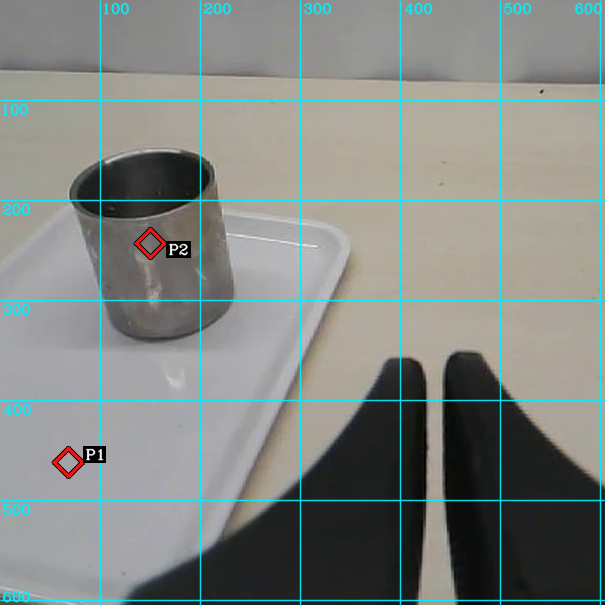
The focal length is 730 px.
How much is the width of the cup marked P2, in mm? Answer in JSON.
{"answer_mm": 69}

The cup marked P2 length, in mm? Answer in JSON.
{"answer_mm": 107}

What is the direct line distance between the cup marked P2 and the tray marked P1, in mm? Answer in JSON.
{"answer_mm": 106}

